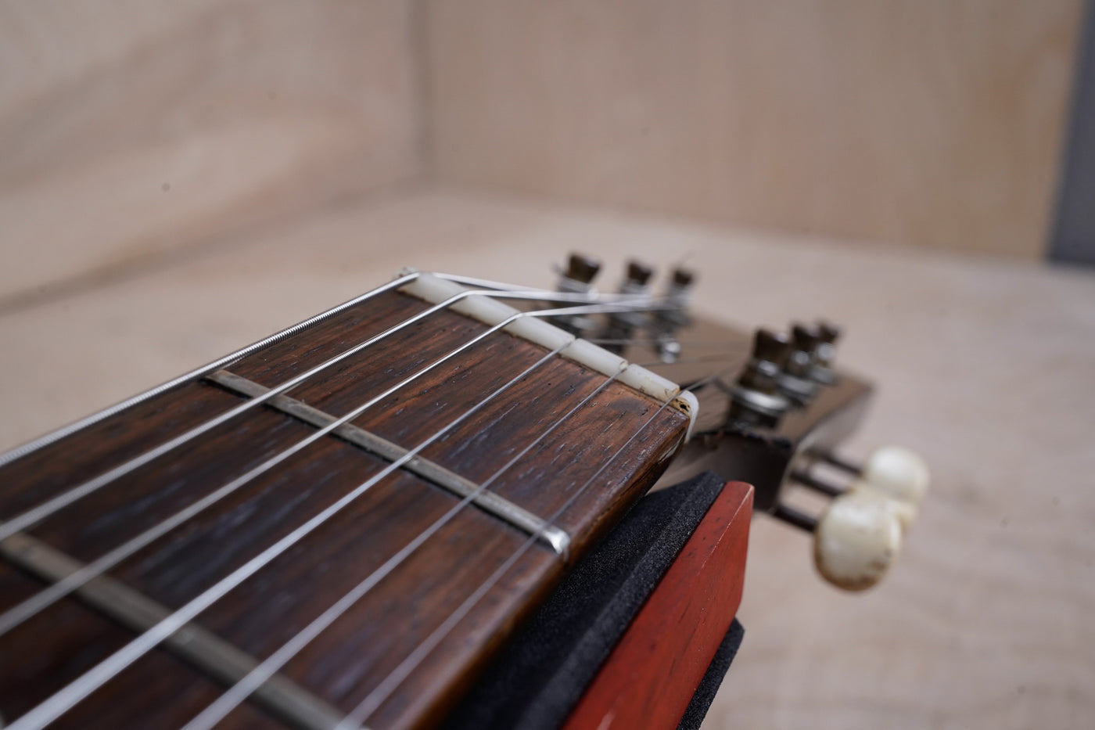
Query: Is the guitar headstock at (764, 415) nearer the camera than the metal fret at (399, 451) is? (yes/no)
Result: no
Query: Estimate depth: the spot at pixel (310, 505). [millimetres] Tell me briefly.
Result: From the lens, the spot at pixel (310, 505) is about 107 millimetres away.
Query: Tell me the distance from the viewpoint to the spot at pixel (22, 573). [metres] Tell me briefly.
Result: In this image, the depth of the spot at pixel (22, 573) is roughly 0.096 metres.
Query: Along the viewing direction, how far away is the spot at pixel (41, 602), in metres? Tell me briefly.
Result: In camera coordinates, the spot at pixel (41, 602) has a depth of 0.093 metres.
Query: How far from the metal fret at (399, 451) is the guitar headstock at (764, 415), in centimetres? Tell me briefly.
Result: From the guitar headstock at (764, 415) to the metal fret at (399, 451) it is 8.3 centimetres.
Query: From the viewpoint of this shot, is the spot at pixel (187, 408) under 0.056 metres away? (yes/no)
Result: no
